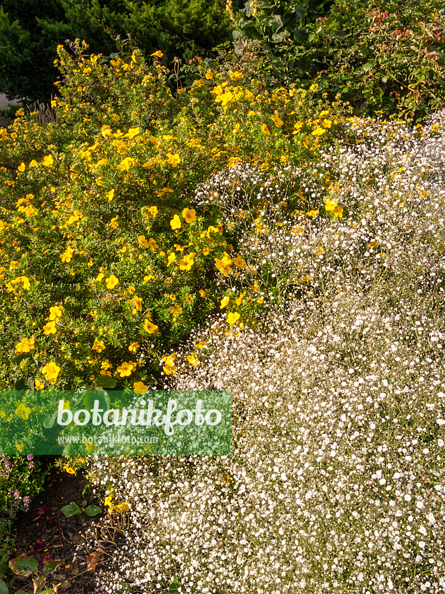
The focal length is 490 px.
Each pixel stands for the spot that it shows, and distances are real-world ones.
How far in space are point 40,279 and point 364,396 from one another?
8.14ft

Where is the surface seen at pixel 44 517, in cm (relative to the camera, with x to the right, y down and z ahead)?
(-119, 147, 325)

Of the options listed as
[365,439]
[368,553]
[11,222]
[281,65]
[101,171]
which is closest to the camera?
[368,553]

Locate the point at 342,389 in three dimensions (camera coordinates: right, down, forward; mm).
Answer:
(664, 513, 2697)

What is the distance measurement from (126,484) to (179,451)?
0.38 m

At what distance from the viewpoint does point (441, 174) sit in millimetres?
4289

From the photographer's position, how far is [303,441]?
2.60m

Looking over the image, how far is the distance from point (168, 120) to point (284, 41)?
6.16 feet

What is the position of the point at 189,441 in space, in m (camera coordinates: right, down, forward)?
(-0.21, 0.90, 3.02)

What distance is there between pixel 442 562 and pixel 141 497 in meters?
1.69

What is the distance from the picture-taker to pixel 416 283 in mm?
3354

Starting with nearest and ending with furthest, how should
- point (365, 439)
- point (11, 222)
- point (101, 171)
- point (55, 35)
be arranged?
point (365, 439) < point (101, 171) < point (11, 222) < point (55, 35)

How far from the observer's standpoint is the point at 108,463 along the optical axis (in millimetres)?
3066

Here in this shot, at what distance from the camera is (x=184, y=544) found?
2.60 m

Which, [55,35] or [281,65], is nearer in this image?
[281,65]

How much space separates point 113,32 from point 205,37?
1.38m

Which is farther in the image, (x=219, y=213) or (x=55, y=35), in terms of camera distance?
(x=55, y=35)

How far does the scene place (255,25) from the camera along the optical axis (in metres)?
5.88

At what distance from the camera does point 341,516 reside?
231 cm

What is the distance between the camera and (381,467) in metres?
2.43

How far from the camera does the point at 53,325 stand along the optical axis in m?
3.06

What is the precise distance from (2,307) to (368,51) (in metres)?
4.63

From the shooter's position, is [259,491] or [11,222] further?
[11,222]
